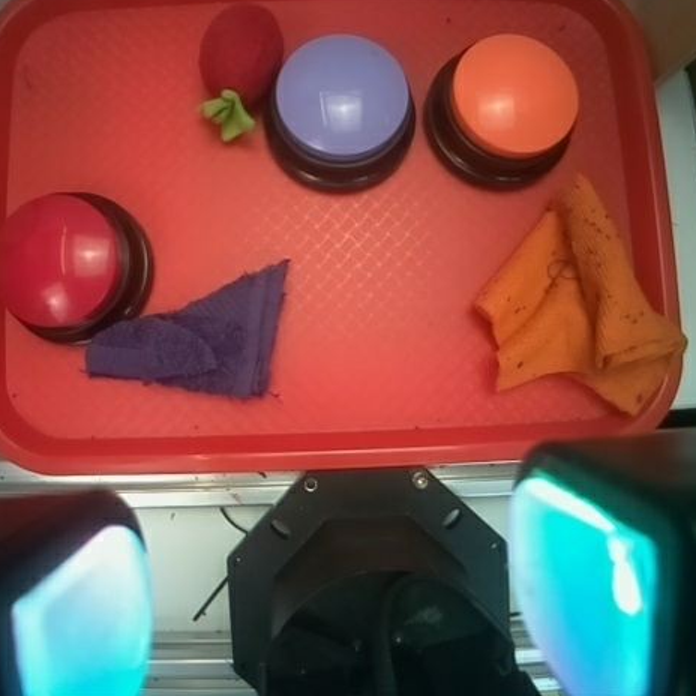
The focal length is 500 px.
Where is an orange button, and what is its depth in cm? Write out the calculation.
Position in the image: (512, 105)
Edge pixels: (454, 76), (575, 116)
Apparent size = sqrt((575 - 454)^2 + (116 - 76)^2) = 127 px
Physical size: about 7.0 cm
Depth = focal length * physical size / apparent size = 500 * 7.0 / 127 = 27.6 cm
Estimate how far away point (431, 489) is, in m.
0.27
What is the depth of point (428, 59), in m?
0.30
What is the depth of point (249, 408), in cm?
28.4
